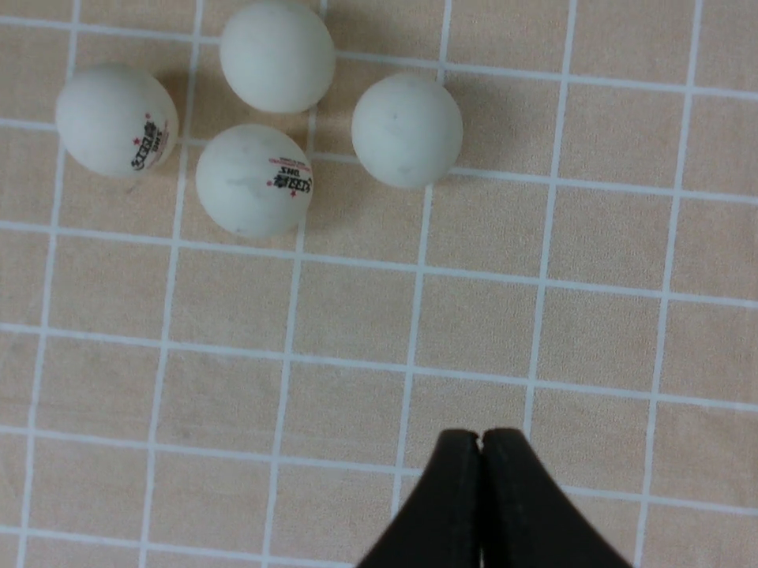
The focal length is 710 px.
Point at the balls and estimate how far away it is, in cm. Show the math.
Pixel: (407, 130)
Endpoints: (407, 72), (407, 188)
Span in pixels = 188 - 72 = 116 px
Physical span ≈ 3.9 cm
Distance = focal length · physical span / span in pixels = 710 · 3.9 / 116 = 23.9 cm
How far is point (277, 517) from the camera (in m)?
0.283
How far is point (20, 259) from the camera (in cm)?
28.3
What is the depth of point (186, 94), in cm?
28.1
